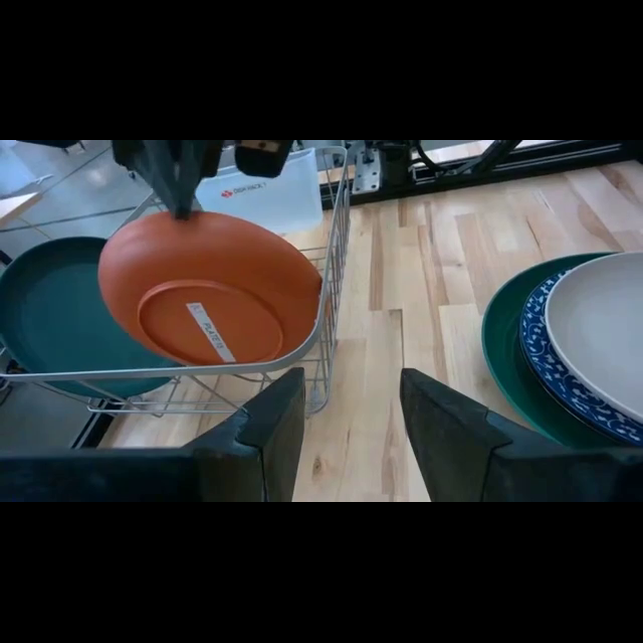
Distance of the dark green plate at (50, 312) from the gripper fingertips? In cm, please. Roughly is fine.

37 cm

